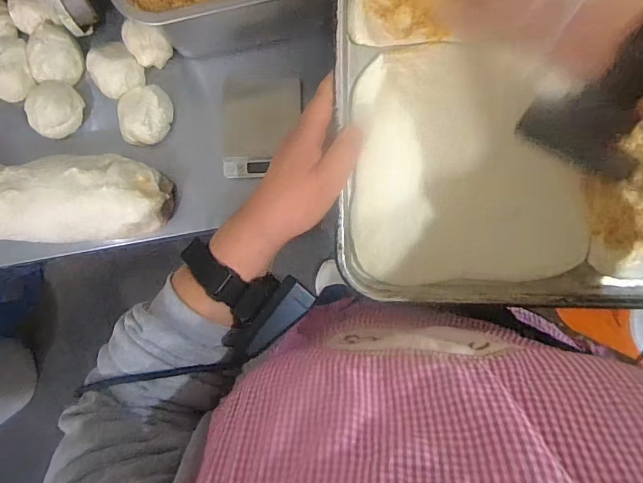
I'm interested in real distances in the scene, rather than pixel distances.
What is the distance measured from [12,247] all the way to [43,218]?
0.88 m

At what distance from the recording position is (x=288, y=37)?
494mm

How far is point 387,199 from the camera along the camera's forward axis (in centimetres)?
35.6

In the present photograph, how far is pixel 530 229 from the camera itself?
36.6cm

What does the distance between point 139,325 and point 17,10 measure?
483 millimetres

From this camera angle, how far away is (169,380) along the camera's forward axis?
0.31 m

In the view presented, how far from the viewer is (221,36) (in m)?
0.47

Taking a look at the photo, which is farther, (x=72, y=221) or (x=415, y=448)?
(x=72, y=221)

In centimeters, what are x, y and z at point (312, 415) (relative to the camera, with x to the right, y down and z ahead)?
(-0.7, 10.0, 25.0)

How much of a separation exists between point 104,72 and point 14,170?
0.16 m

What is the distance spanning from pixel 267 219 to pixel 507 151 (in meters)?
0.20

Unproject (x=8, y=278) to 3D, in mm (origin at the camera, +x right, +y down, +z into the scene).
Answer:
(-871, 101, 1073)

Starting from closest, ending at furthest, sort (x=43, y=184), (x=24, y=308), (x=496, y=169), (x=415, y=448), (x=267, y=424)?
(x=415, y=448) < (x=267, y=424) < (x=496, y=169) < (x=43, y=184) < (x=24, y=308)

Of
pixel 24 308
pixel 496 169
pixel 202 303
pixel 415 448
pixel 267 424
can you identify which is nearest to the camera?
pixel 415 448

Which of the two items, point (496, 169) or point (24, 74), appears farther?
point (24, 74)

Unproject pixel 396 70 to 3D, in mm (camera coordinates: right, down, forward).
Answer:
(60, -141, 345)

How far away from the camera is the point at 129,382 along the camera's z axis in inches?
12.15

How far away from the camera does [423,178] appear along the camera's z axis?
1.173 ft

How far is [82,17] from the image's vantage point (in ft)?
1.52

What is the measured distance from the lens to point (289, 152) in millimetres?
321

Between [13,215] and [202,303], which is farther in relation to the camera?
[13,215]

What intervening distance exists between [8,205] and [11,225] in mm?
24

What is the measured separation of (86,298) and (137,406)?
3.947 feet
